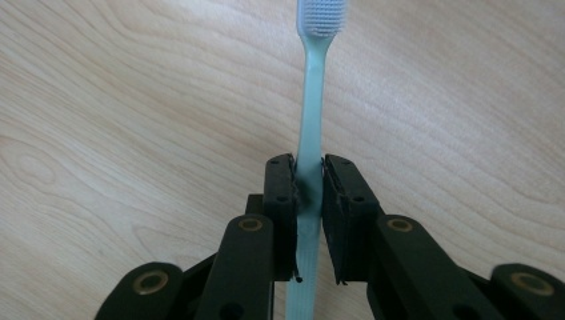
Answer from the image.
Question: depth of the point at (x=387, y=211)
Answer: ~0.147m

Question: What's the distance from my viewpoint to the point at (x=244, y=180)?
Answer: ~0.151m

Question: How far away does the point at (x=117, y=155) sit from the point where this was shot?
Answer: ~0.156m

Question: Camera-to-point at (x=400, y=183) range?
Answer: ~0.144m

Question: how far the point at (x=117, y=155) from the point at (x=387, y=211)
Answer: ~0.145m

